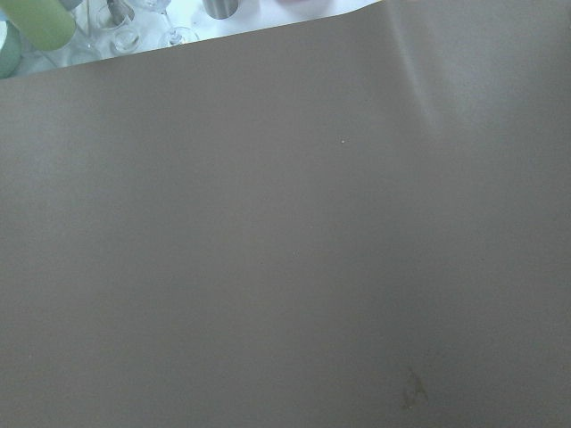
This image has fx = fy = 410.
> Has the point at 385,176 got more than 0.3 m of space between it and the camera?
Yes
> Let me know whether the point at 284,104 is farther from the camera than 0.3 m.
Yes
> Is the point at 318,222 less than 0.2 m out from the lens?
No
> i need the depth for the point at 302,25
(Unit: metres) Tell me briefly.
I'd say 0.567 m.
